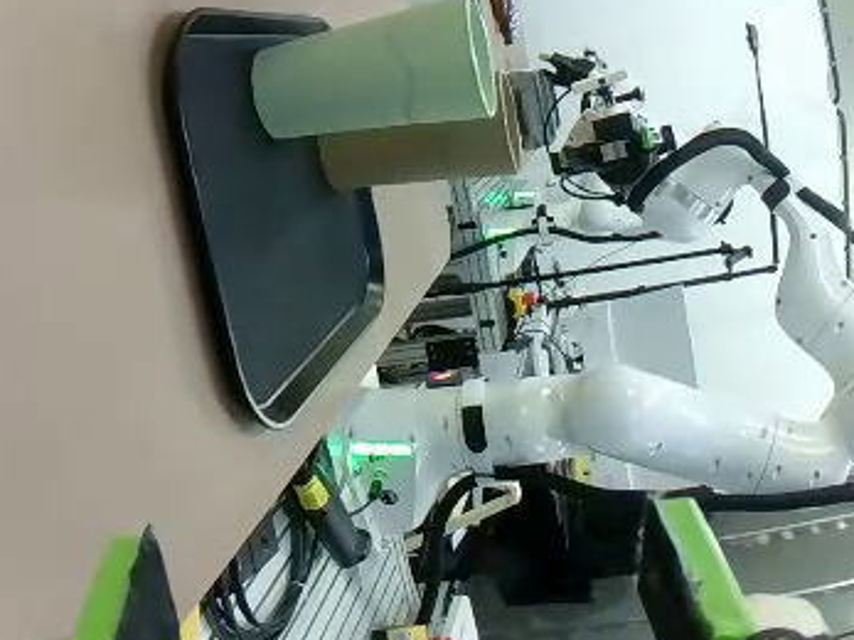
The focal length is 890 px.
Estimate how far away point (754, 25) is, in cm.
345.7
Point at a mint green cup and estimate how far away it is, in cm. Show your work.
Location: (412, 67)
Edges: (366, 22), (379, 127)
Size in the image = √((379 - 366)² + (127 - 22)²) = 106 px
Real size ≈ 7.0 cm
Distance = focal length · real size / size in the image = 890 · 7.0 / 106 = 58.8 cm
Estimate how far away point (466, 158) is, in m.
0.69
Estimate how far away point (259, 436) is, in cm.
53.7
